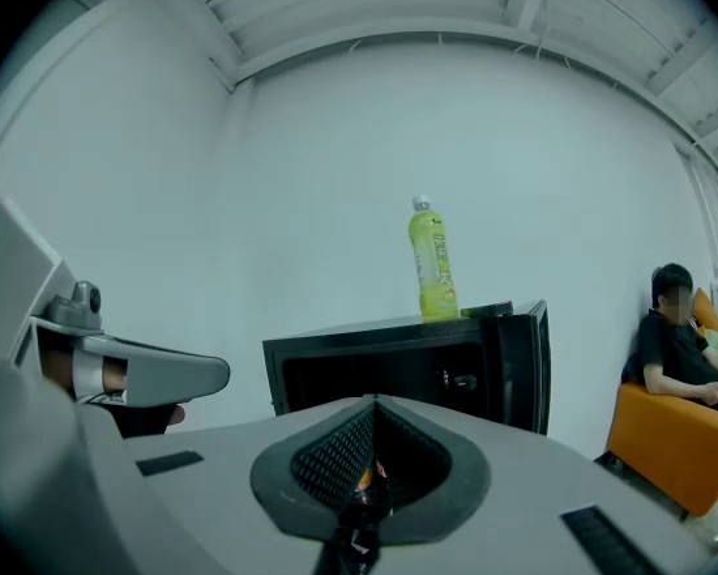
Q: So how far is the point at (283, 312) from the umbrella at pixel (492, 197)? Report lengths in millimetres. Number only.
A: not found
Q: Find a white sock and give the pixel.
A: white sock not visible
